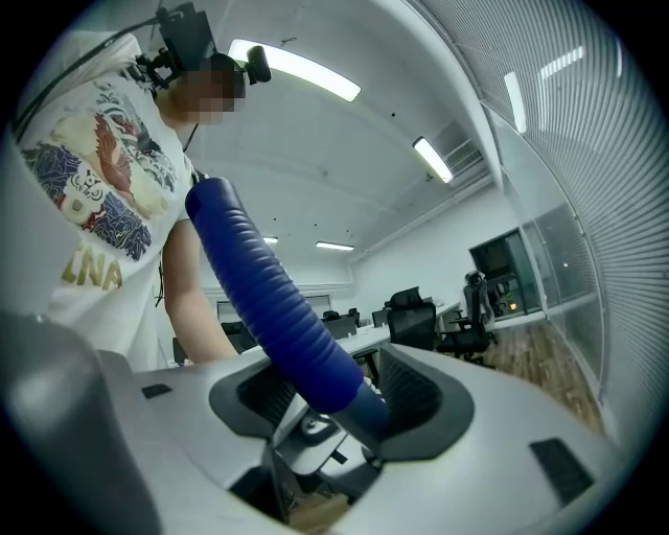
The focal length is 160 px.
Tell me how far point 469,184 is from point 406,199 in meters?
1.592

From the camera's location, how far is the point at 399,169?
2.857 meters

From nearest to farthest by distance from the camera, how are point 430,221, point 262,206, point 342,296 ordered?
point 262,206
point 430,221
point 342,296

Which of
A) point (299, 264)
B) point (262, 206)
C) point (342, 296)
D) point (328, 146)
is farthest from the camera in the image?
point (342, 296)

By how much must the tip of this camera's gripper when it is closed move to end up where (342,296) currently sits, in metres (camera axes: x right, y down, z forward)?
(0.125, 0.938, 5.720)

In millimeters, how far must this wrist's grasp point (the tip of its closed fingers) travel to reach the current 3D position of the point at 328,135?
2918

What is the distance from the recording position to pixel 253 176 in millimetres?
2402

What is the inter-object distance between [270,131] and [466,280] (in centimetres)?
385.1

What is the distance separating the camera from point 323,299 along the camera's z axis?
5591mm

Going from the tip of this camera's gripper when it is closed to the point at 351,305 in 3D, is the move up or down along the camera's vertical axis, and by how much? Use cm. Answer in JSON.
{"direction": "down", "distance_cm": 130.7}

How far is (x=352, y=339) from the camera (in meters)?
1.799

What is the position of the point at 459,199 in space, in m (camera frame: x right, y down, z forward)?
(2.696, -1.590, 2.862)

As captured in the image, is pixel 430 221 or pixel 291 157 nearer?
pixel 291 157

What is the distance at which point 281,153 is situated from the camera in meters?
2.163

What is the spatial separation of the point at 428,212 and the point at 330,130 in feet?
9.153

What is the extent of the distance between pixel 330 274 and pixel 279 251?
1912 millimetres

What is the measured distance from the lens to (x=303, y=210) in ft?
11.913

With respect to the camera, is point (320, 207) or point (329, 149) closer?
point (329, 149)

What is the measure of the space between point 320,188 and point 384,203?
5.718 feet

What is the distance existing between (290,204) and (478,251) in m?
4.403

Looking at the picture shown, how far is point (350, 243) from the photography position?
567.8 centimetres

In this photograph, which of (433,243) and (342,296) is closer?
(433,243)

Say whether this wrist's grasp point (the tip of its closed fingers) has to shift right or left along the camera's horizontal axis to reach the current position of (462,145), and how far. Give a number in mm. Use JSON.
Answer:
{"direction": "right", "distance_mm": 2038}

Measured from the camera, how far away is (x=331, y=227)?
452.3 centimetres

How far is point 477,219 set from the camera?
275.5cm

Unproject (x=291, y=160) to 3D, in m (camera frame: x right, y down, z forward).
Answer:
(-0.826, -1.884, 2.333)

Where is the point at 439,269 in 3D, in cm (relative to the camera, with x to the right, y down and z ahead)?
(245.2, -1.7, 348.1)
